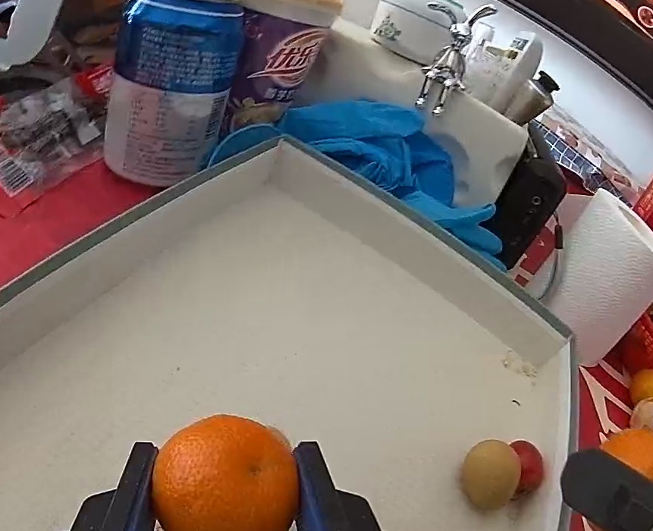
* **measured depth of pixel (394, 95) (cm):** 29
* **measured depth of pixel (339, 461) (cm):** 16
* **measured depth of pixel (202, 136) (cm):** 23
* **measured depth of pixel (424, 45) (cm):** 27
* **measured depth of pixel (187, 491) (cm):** 8
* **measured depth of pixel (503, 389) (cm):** 23
